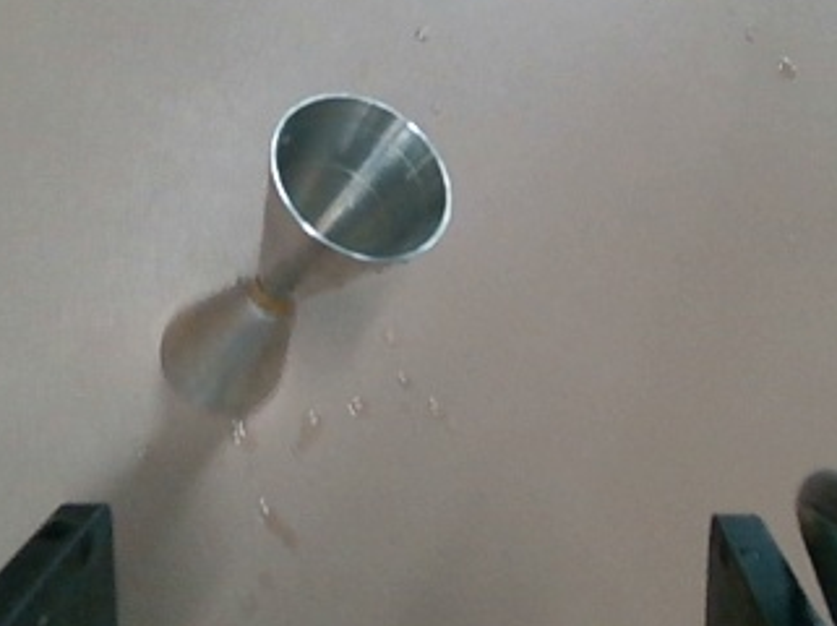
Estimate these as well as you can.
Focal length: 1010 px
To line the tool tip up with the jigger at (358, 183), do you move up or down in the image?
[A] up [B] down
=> [A] up
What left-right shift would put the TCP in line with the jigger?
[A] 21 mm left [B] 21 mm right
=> [A] 21 mm left
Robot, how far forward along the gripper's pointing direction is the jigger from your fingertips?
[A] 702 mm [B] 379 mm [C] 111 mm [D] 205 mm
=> [C] 111 mm
